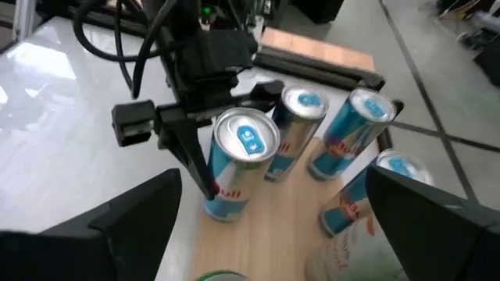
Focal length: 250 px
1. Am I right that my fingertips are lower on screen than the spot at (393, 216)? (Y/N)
N
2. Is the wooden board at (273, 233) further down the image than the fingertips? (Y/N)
Y
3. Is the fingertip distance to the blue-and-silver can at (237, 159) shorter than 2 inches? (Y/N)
N
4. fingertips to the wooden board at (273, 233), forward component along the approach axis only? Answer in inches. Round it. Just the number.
6
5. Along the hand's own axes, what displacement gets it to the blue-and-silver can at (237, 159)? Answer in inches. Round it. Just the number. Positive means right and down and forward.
(-1, 1, 3)
